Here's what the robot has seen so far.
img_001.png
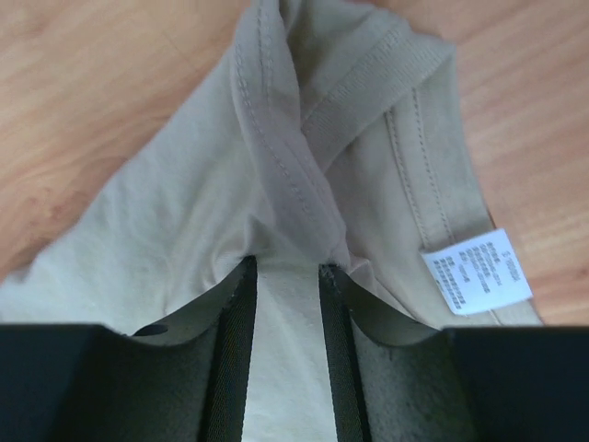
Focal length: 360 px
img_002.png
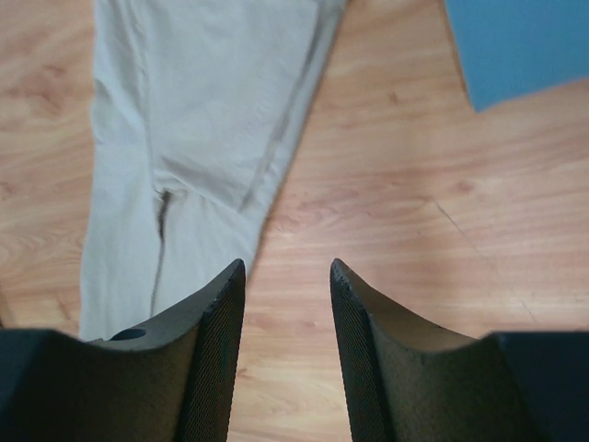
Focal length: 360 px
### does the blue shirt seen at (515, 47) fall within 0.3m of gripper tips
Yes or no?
Yes.

